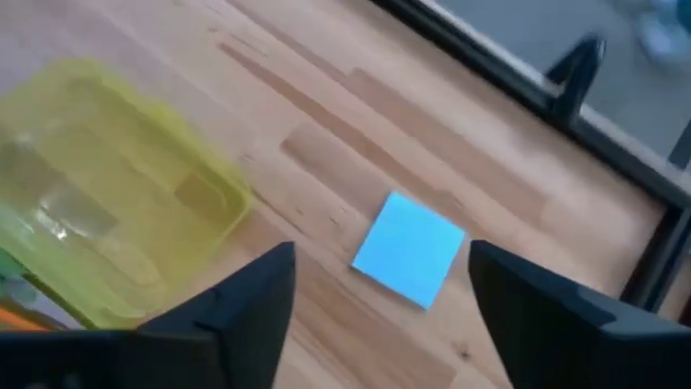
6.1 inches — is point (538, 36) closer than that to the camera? nope
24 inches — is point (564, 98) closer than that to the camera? yep
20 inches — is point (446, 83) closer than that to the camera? yep
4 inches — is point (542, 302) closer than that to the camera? yep
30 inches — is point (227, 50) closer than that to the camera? yep
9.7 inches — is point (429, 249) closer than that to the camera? nope
